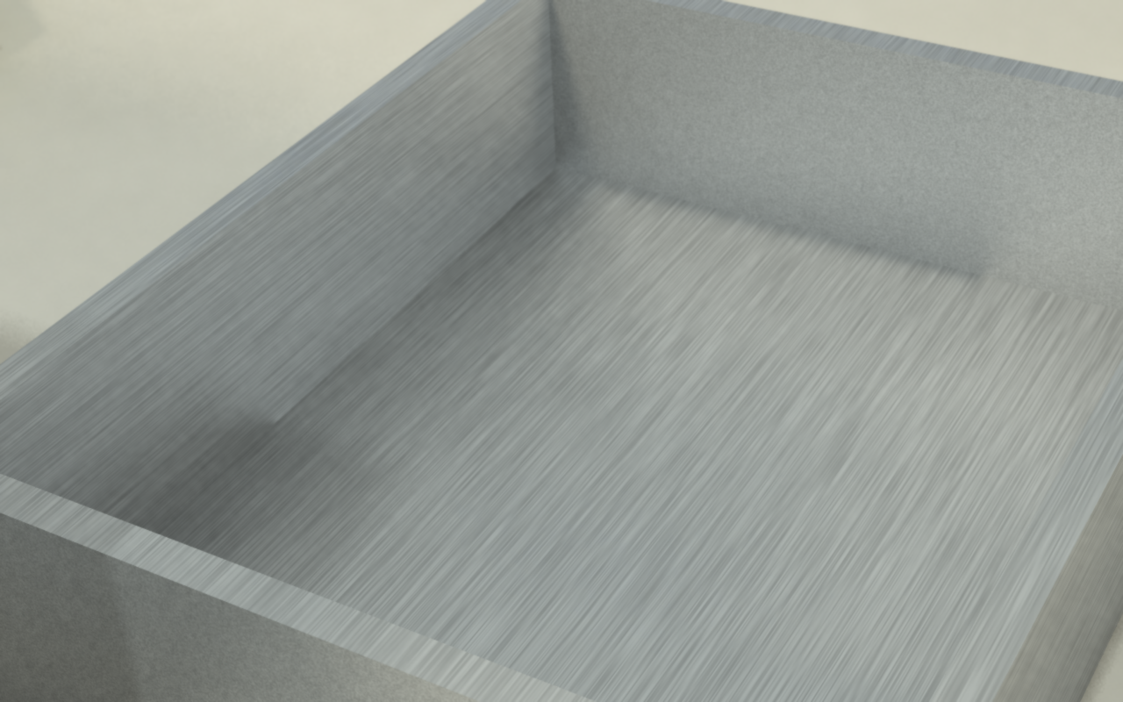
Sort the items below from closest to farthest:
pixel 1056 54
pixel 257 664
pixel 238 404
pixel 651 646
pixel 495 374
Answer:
pixel 257 664 < pixel 651 646 < pixel 238 404 < pixel 495 374 < pixel 1056 54

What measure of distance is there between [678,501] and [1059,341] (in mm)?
101

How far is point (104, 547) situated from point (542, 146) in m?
0.216

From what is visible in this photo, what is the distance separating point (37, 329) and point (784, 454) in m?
0.179

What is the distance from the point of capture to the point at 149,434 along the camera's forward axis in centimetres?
37.9

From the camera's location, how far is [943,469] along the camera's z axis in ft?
1.299

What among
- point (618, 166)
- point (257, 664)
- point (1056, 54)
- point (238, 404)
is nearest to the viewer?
point (257, 664)

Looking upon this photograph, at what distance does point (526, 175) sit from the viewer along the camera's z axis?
48.9 centimetres

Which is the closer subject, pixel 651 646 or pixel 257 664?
pixel 257 664

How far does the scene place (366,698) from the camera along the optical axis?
0.288 m

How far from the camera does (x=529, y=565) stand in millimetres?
377

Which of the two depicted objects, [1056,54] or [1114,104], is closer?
[1114,104]

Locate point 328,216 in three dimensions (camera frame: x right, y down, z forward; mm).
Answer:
(-50, -29, 414)

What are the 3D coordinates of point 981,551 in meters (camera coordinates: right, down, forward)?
(0.081, 0.039, 0.375)

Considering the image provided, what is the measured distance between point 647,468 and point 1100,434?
0.108m

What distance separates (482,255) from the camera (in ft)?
1.539

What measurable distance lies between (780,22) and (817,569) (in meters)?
0.140

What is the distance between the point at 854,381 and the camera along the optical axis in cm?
42.2

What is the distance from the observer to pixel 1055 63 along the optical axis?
54.6cm

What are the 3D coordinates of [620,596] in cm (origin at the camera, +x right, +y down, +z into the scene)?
(1.1, 4.7, 36.9)

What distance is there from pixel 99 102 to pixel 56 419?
216mm

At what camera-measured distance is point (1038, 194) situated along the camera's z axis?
43.5cm
